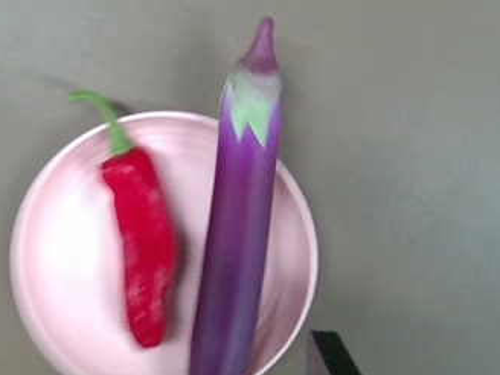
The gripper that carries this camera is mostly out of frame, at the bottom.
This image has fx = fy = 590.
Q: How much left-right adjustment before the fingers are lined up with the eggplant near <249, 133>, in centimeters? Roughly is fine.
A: 5 cm to the right.
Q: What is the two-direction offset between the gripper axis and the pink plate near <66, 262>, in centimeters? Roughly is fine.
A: 6 cm to the left and 4 cm down.
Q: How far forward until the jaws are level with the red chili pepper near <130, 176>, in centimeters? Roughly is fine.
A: 20 cm.
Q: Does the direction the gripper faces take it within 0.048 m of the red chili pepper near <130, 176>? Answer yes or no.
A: Yes.
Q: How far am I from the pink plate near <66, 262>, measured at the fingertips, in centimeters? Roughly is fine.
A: 25 cm.
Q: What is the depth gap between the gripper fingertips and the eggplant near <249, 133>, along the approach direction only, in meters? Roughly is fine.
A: 0.17 m.
